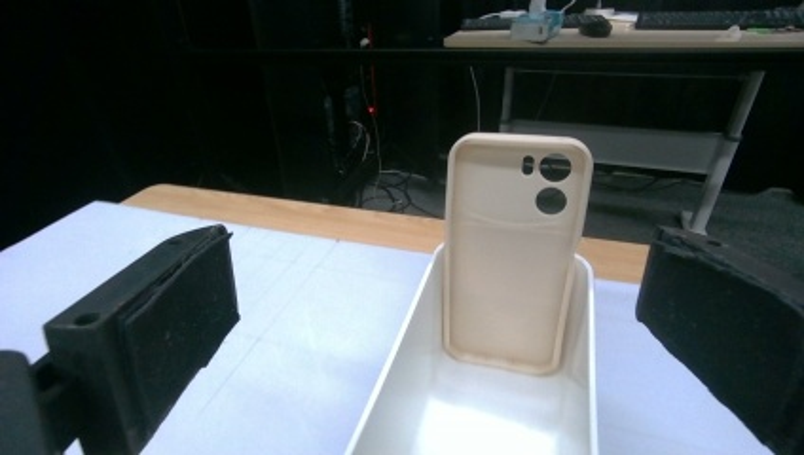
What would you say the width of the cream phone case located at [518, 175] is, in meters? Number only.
0.081
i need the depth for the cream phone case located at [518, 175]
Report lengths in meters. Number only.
0.249
